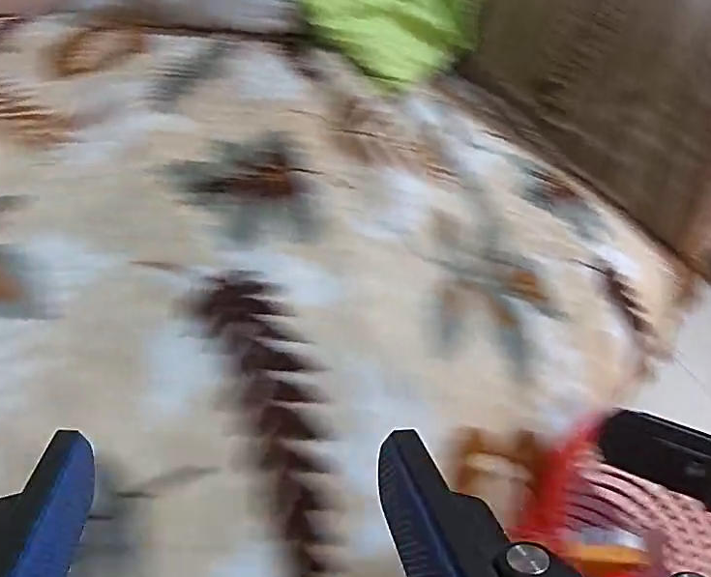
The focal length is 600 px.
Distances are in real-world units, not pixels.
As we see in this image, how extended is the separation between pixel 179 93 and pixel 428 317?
31.5 cm

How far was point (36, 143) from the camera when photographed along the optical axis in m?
0.376

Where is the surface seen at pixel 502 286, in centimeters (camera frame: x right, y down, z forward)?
(11.0, -0.1, 43.4)

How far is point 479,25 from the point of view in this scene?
77.1 centimetres

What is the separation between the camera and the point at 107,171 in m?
0.378

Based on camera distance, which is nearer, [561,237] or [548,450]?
[548,450]

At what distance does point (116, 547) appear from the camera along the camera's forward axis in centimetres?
20.0

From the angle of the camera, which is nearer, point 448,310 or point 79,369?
point 79,369

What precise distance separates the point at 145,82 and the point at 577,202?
0.457m

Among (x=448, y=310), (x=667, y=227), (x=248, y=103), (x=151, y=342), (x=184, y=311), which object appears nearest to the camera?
(x=151, y=342)

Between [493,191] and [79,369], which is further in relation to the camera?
[493,191]

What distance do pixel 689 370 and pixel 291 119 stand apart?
1255mm

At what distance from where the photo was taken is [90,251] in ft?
1.044

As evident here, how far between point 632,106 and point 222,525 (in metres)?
0.649

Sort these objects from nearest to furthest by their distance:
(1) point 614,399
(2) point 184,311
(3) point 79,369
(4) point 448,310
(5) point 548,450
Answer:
1. (3) point 79,369
2. (2) point 184,311
3. (5) point 548,450
4. (4) point 448,310
5. (1) point 614,399

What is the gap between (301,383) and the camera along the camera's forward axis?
0.299m

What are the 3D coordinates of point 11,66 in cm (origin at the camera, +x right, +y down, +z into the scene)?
(-30.8, -20.9, 45.3)

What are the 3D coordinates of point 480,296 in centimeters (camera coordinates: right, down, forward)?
(8.9, 0.5, 41.5)

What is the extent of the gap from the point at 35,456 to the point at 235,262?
174mm

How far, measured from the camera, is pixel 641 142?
2.083 feet

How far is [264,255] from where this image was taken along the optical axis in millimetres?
365

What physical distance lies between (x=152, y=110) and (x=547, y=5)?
54.8 centimetres

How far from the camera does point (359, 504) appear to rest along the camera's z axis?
0.262 metres
